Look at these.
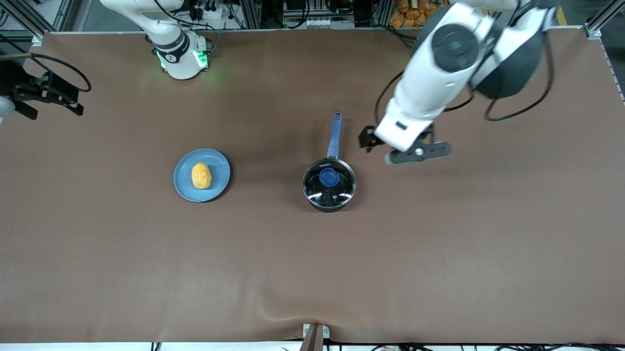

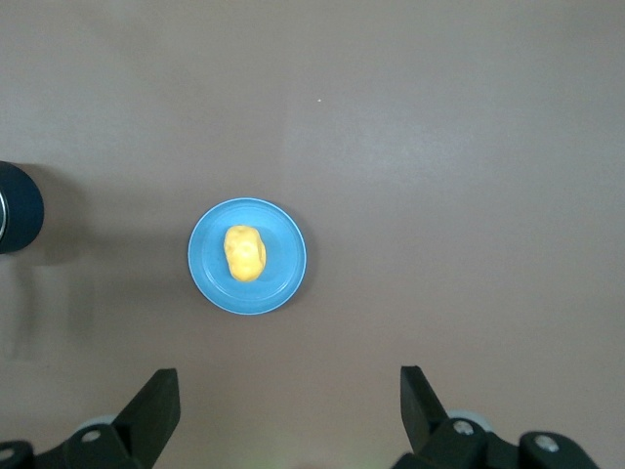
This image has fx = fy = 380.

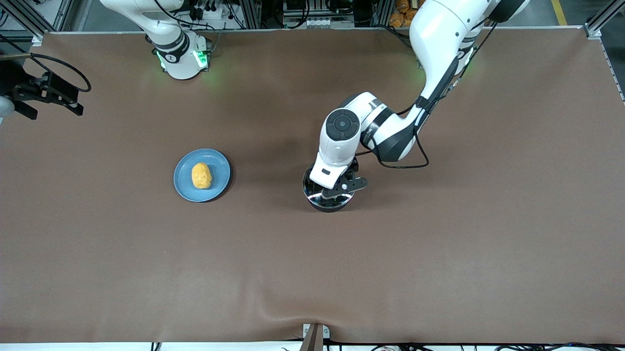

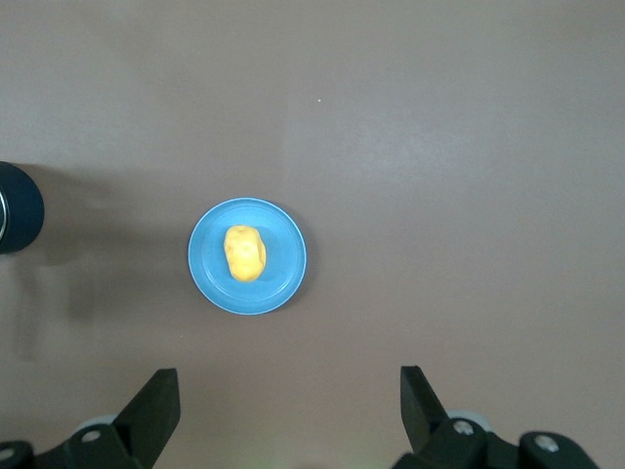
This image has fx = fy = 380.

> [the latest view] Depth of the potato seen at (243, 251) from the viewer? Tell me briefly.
I'd say 59.3 cm.
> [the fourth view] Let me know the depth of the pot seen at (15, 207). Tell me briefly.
About 57.5 cm from the camera.
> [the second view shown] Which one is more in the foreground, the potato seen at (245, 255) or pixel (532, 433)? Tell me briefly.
It looks like pixel (532, 433) is nearer.
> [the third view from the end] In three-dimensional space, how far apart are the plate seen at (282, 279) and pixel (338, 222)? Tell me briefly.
Roughly 13.5 cm in a straight line.
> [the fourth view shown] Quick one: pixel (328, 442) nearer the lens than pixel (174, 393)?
no
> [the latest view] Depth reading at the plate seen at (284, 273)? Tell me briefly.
Looks like 64.7 cm.
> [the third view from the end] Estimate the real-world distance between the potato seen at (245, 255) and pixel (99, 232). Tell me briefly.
27.7 cm
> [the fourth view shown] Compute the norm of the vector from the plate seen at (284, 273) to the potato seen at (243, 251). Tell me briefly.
Close to 9.0 cm.
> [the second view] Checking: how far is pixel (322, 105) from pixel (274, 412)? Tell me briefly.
~55.0 cm
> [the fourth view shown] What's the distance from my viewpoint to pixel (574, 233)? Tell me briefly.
Looks like 63.0 cm.
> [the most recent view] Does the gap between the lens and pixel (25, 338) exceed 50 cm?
yes
